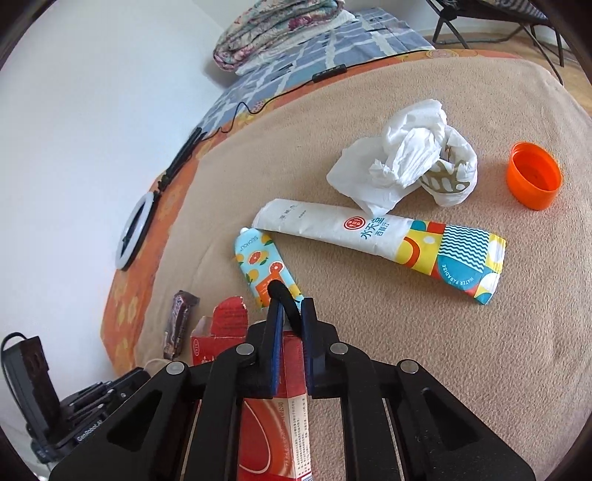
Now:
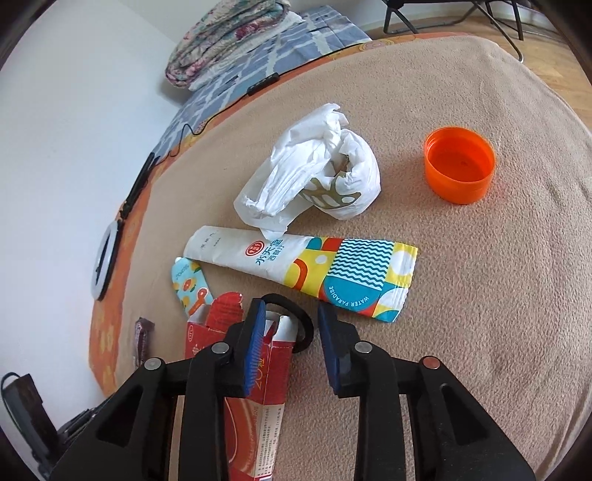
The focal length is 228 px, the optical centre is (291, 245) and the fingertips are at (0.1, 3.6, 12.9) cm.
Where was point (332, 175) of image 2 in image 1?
[449, 162]
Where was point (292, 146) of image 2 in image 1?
[410, 129]
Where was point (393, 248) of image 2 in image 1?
[489, 237]
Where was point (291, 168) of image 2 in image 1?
[417, 147]
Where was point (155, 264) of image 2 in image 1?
[204, 236]
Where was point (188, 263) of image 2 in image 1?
[258, 234]
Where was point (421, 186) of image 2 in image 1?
[503, 189]
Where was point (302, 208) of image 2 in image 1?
[410, 190]
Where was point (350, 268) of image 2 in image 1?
[458, 250]
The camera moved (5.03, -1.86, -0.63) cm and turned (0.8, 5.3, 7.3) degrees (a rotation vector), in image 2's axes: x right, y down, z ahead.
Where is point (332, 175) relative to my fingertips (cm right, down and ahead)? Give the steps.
Match in image 1: (449, 162)
Lens distortion: too large to triangulate
Depth by eye ≈ 10.9 cm
Right of the camera ≈ 2.0 cm
Down from the camera ≈ -3.5 cm
Offset = (right, down, depth) − fingertips = (2.0, -3.5, 10.9) − (0.1, 3.6, 12.9) = (1.9, -7.1, -2.0) cm
If I closed now, would that point be between the fingertips? no
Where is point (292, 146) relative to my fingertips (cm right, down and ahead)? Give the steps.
Match in image 1: (410, 129)
Lens distortion: too large to triangulate
Depth by eye ≈ 11.9 cm
Right of the camera ≈ 0.1 cm
Down from the camera ≈ -5.5 cm
Offset = (right, down, depth) − fingertips = (0.1, -5.5, 11.9) − (0.1, 3.6, 12.9) = (0.0, -9.1, -1.0) cm
If I closed now, would that point be between the fingertips? no
